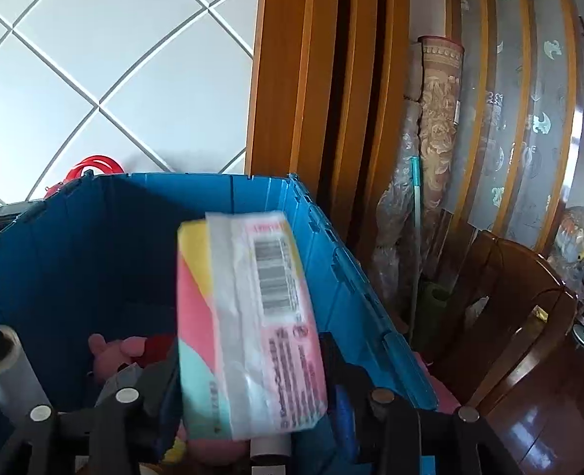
Is it point (410, 149) or the blue folding crate seen at (66, 243) that's closer to the camera? Reply in plain English.
Answer:
Between point (410, 149) and the blue folding crate seen at (66, 243), the one that comes first in depth is the blue folding crate seen at (66, 243).
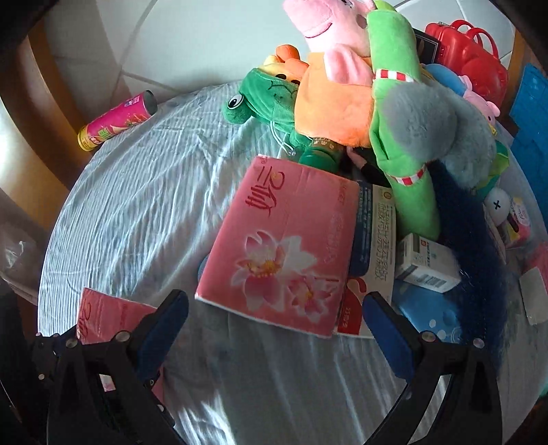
Is it point (212, 352) or point (224, 301) that's closer to the camera? Reply in plain English.
Answer:
Between point (212, 352) and point (224, 301), the one that comes first in depth is point (224, 301).
